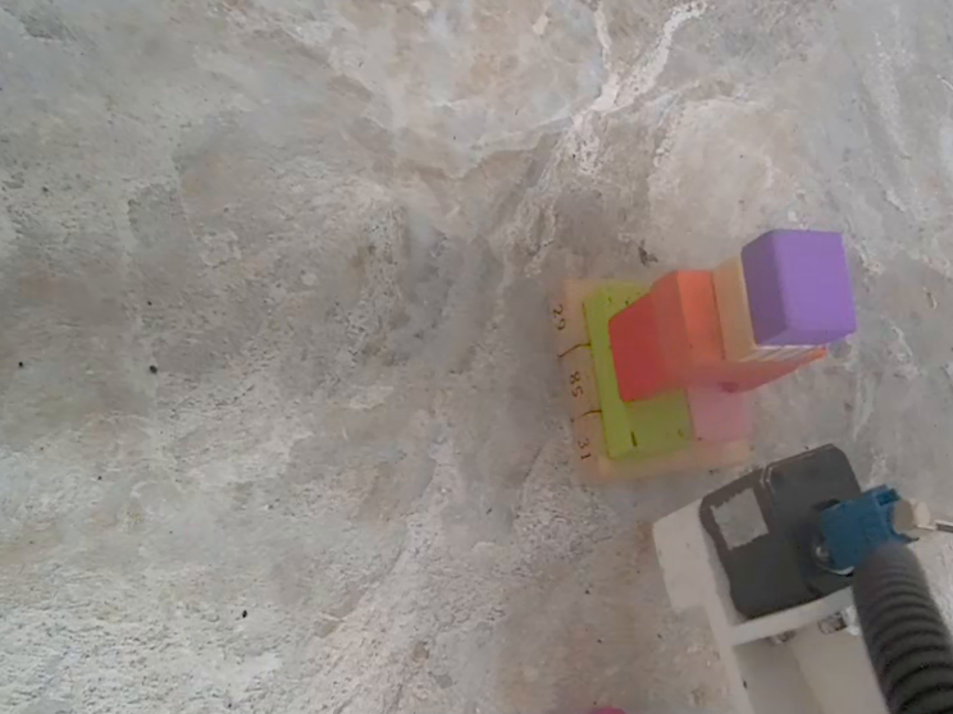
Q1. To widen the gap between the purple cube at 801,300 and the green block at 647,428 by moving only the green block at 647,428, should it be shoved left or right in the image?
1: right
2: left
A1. 2

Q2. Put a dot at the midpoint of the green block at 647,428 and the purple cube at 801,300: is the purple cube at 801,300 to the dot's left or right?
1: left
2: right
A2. 2

